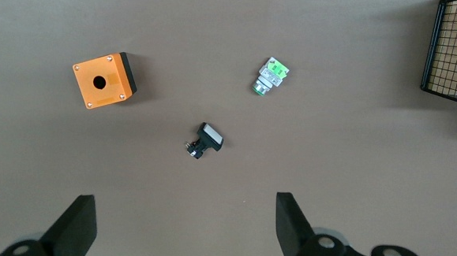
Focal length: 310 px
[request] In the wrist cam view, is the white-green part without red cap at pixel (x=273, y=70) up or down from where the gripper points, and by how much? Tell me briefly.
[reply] Moving 56 mm up aligns it.
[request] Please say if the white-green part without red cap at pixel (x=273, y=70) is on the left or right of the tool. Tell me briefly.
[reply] That's right.
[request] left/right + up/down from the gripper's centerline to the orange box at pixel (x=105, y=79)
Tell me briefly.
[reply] That's 154 mm left and 42 mm up.
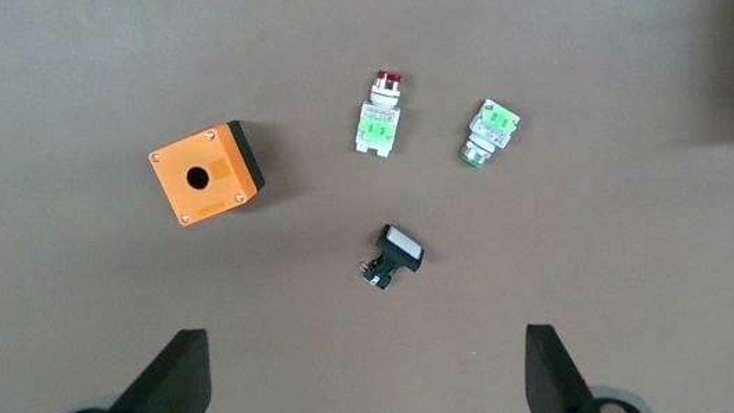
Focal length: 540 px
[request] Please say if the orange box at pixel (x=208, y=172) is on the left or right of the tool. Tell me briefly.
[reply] That's left.
